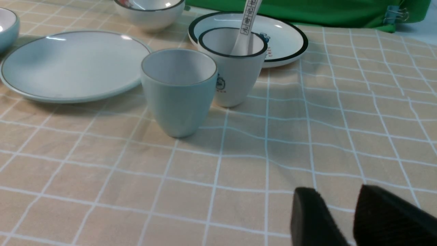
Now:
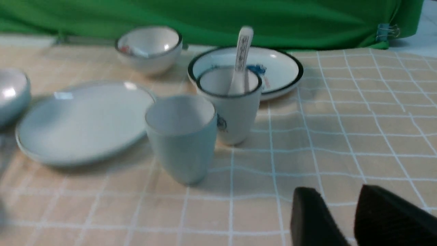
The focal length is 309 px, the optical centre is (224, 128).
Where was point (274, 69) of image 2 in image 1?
[278, 39]
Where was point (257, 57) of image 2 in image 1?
[262, 26]
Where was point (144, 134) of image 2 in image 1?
[138, 83]
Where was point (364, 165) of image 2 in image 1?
[358, 141]
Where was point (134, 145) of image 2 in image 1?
[125, 94]
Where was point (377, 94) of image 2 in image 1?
[378, 76]
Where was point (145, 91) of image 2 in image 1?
[142, 45]
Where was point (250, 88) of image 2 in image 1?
[253, 51]
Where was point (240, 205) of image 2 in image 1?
[229, 164]
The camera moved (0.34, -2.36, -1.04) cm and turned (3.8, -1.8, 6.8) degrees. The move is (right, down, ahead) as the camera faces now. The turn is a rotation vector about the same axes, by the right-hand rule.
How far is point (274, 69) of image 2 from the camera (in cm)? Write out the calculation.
In image 1: (278, 39)
Lens distortion: small
With the camera's turn undone = (278, 39) rotated by (-3.8, 1.8, -6.8) degrees = (277, 54)
Shift in y = 54 - 69 = -15 px
Pixels from centre = 54 - 128 = -74 px
Depth = (focal length · move down - pixels from centre · move ahead) / shift = (309 · (-2.36) - (-74) · (-1.04)) / (-15) = (-729.24 - 76.96) / (-15) = -806.2 / (-15) = 53.7 cm
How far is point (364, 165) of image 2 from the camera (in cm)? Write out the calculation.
In image 1: (358, 141)
Lens distortion: small
With the camera's turn undone = (358, 141) rotated by (-3.8, 1.8, -6.8) degrees = (372, 145)
Shift in y = 145 - 165 = -20 px
Pixels from centre = 145 - 128 = 17 px
Depth = (focal length · move down - pixels from centre · move ahead) / shift = (309 · (-2.36) - 17 · (-1.04)) / (-20) = (-729.24 - (-17.68)) / (-20) = -711.56 / (-20) = 35.6 cm
